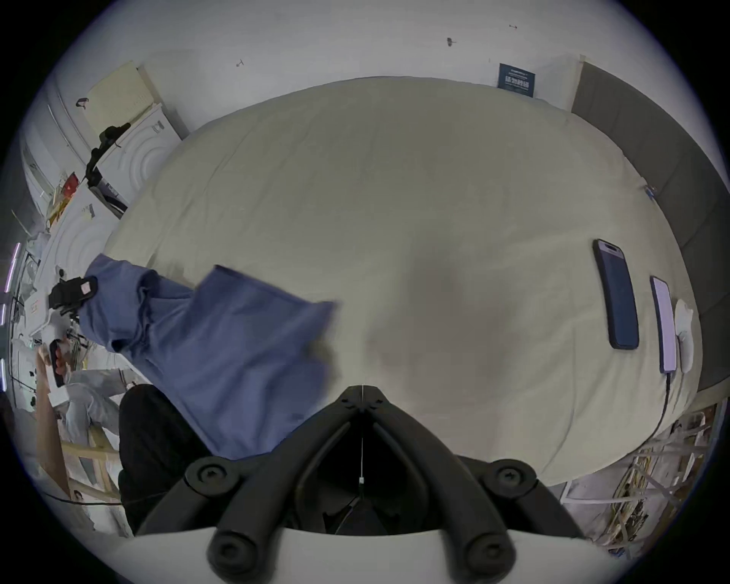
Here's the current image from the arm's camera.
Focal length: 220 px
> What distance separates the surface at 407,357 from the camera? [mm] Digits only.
179
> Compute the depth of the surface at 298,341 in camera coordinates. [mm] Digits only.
196
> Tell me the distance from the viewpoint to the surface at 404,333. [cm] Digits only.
18.7
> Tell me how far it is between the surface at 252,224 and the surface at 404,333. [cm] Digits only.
25.0
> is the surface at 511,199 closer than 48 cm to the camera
yes
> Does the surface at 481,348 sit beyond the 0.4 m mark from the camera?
no
